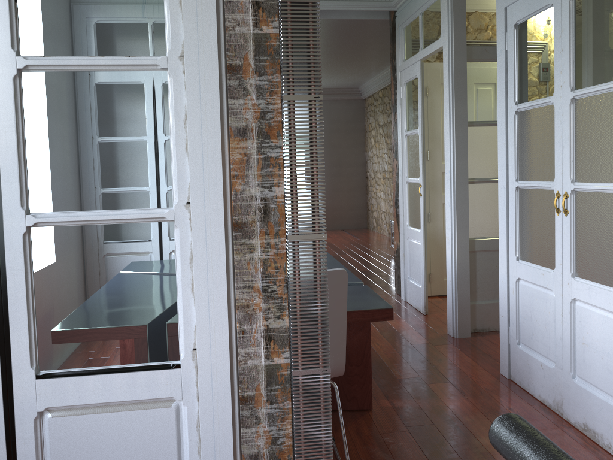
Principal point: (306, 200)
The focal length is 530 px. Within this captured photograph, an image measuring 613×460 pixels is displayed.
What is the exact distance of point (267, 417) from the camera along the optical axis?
156 centimetres

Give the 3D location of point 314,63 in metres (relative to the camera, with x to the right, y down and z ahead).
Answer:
(0.02, -0.39, 1.51)

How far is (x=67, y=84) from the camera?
1476 mm

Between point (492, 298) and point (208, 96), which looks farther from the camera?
point (492, 298)

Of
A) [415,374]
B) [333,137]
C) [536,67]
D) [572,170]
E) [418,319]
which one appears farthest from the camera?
[333,137]

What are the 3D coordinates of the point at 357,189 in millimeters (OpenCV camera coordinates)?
(1095, -233, 11476)

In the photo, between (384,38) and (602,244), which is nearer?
(602,244)

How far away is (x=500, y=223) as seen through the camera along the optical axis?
3193 millimetres

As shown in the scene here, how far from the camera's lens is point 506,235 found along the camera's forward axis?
3.12 m

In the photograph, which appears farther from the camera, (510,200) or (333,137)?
(333,137)

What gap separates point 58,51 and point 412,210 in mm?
3794

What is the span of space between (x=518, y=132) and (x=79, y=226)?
242 centimetres

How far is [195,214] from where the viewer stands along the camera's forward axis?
4.97ft

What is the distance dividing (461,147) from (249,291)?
2.76 metres

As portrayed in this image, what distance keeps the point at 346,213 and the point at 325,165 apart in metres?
1.14

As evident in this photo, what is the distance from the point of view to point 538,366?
286 centimetres

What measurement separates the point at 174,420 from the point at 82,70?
1.04 metres

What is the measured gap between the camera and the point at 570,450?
2.36 m

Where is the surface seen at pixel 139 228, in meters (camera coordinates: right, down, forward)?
(-0.48, 0.08, 1.52)

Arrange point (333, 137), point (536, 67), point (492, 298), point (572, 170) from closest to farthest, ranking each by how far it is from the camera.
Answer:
point (572, 170)
point (536, 67)
point (492, 298)
point (333, 137)

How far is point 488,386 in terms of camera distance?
307cm

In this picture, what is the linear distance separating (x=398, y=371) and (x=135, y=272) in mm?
2288

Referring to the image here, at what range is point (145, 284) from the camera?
1.53 metres
